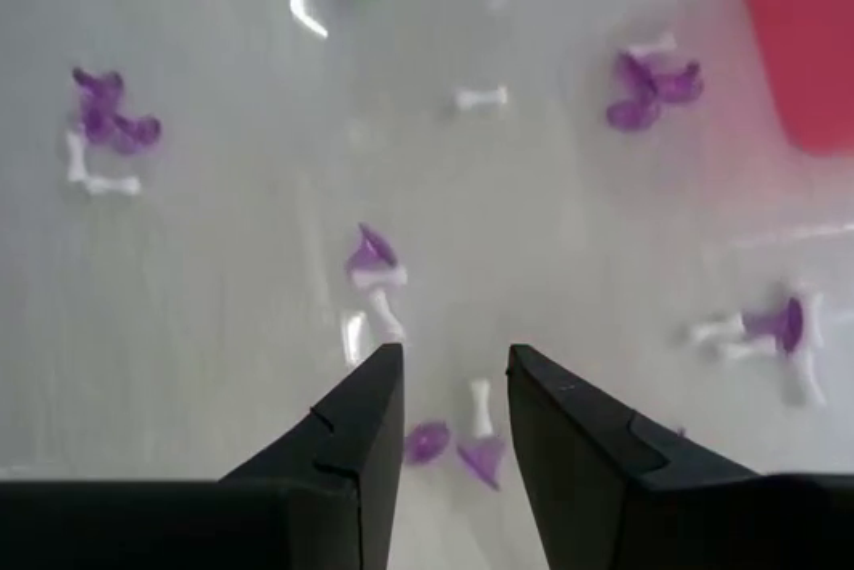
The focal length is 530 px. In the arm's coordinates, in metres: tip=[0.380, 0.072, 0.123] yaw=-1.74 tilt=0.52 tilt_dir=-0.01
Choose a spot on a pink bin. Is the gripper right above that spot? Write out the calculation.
Pink bin: pixel (846, 48)
Where the gripper would land: (468, 371)
Offset right in the picture: about 0.144 m
Offset up in the picture: about 0.120 m
Picture right, in the arm's axes = (cos(yaw), sin(yaw)) = (cos(-1.74), sin(-1.74)) = (-0.168, -0.986)
Picture up, in the arm's axes = (-sin(yaw), cos(yaw)) = (0.986, -0.168)
Move = offset right * picture right + offset up * picture up = 0.144 * (-0.168, -0.986) + 0.120 * (0.986, -0.168) = (0.094, -0.162) m
New position = tip + move = (0.380, 0.072) + (0.094, -0.162) = (0.474, -0.090) m
Distance to move = sqrt(0.094^2 + (-0.162)^2) = 0.187 m
Lined up (within 0.02 m)? 0.187 >= 0.02, so no
